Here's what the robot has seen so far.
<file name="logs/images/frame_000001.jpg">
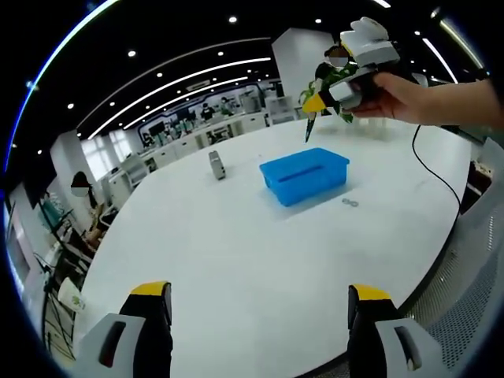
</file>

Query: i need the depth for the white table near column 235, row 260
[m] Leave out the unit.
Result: 0.24
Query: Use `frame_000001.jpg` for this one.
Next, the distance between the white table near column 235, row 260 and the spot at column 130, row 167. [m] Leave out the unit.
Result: 3.02
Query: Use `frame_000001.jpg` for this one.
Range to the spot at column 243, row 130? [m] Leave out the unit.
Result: 2.58
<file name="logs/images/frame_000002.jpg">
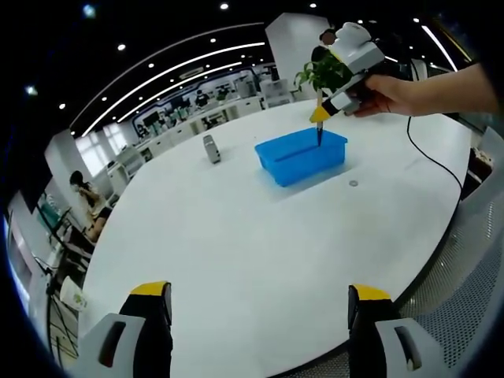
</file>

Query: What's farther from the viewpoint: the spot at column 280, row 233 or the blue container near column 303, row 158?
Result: blue container near column 303, row 158
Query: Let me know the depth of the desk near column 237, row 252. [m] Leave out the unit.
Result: 0.22
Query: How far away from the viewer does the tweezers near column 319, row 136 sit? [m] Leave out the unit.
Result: 0.29
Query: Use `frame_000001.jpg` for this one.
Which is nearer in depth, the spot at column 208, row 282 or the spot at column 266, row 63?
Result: spot at column 208, row 282
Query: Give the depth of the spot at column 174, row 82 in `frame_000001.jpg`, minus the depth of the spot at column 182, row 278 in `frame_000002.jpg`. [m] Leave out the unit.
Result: 3.00
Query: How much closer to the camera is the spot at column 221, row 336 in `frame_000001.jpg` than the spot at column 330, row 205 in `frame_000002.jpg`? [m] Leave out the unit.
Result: 0.10
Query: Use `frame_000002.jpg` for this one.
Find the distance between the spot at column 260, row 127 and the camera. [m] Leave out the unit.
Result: 0.66
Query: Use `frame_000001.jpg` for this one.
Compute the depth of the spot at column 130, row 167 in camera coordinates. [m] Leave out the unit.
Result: 2.15
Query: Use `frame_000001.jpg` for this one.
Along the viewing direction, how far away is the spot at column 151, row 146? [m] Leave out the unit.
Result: 4.43
